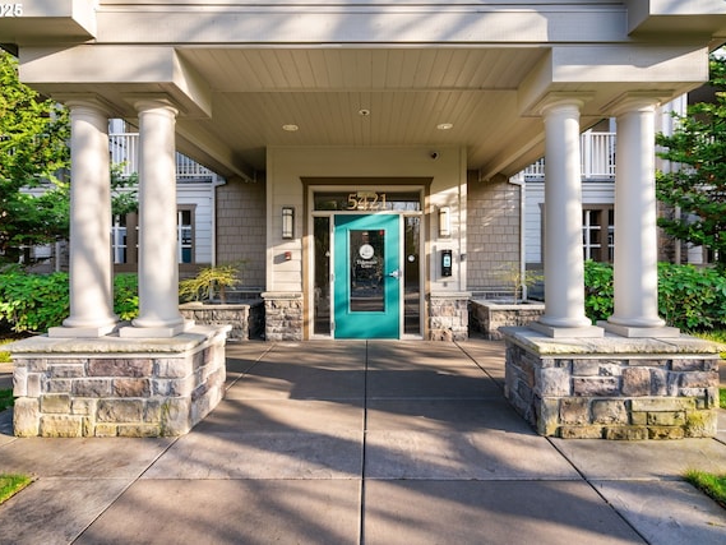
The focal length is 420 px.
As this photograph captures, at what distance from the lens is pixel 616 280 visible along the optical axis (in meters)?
3.37

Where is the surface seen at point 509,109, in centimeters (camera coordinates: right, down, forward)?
(160, -178, 452)

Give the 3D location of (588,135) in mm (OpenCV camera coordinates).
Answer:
(4808, -2905, 8786)

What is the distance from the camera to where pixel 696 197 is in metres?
6.50

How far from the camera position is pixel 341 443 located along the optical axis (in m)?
2.85

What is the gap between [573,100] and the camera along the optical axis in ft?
10.4

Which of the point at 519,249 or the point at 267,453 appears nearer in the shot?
the point at 267,453

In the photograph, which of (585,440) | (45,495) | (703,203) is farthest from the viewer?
(703,203)

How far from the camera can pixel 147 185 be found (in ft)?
10.7

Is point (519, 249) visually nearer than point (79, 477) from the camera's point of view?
No

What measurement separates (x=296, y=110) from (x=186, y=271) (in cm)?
534

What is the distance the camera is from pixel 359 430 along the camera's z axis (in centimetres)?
306

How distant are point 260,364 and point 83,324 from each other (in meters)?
2.09

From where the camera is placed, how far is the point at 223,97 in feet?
14.5

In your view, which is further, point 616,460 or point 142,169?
point 142,169

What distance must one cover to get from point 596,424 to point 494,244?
16.0 ft

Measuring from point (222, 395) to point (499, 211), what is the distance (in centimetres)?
566

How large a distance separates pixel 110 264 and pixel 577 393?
374 centimetres

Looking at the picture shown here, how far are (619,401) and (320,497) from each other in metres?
2.18

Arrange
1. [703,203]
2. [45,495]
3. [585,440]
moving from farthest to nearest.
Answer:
[703,203] → [585,440] → [45,495]

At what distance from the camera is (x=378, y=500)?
85.9 inches

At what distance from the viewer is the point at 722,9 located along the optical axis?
274cm

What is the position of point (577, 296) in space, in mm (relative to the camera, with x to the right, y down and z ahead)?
(1644, 185, 3167)
